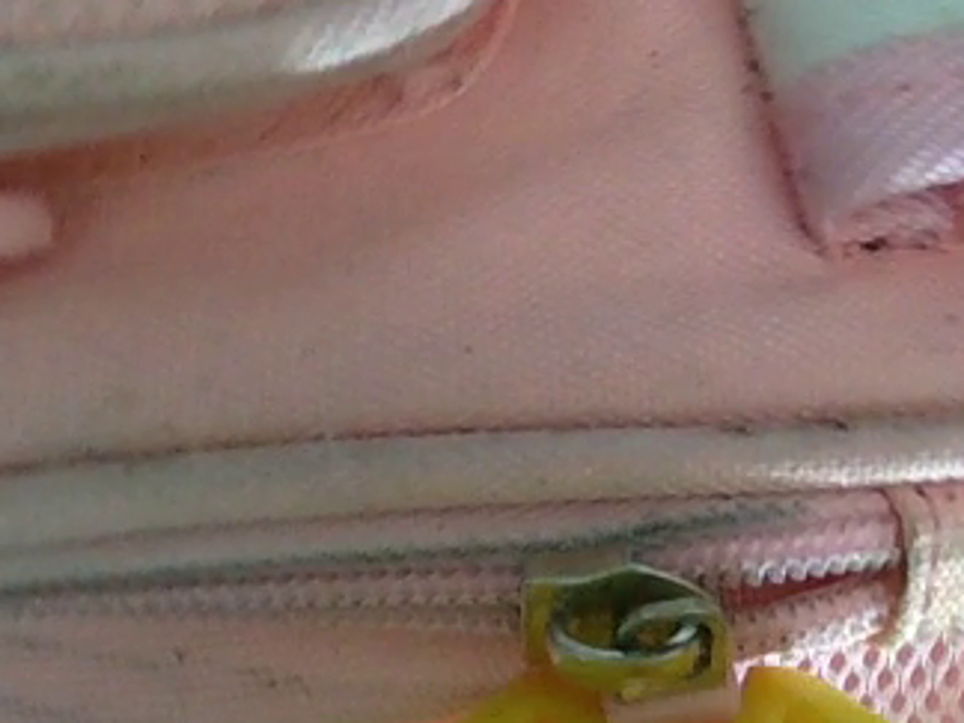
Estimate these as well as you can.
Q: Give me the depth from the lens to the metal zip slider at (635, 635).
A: Close to 8.7 centimeters.
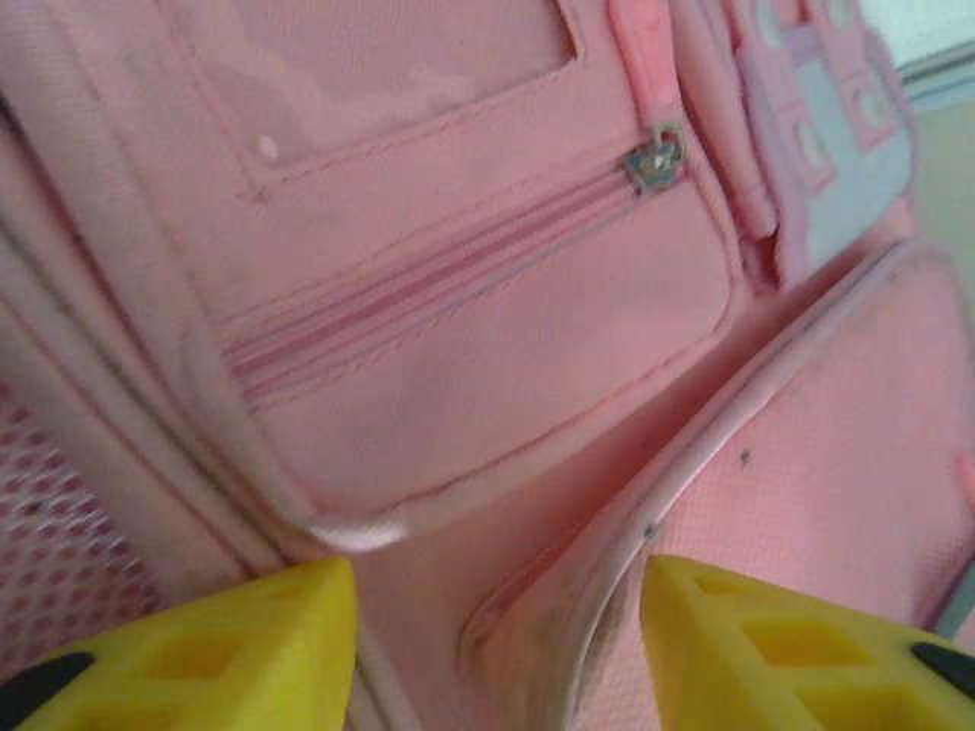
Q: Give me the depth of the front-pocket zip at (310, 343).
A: Close to 8.2 centimeters.
